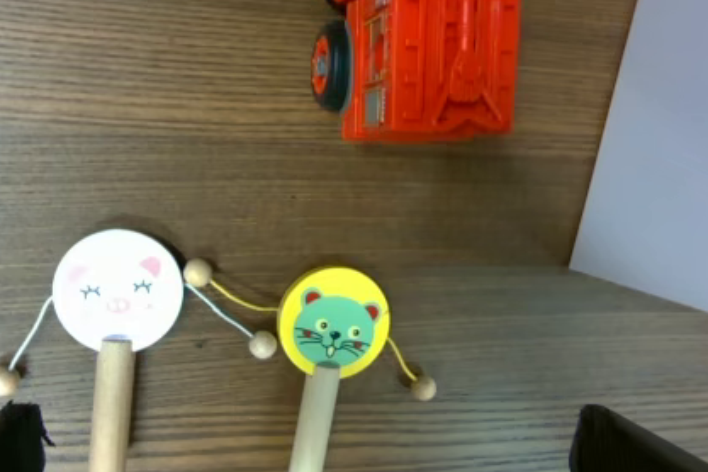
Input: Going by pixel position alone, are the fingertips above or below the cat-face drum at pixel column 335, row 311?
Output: below
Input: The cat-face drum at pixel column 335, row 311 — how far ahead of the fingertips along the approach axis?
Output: 13.0 centimeters
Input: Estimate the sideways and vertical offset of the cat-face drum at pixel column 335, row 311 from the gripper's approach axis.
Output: right: 1.1 centimeters; down: 6.2 centimeters
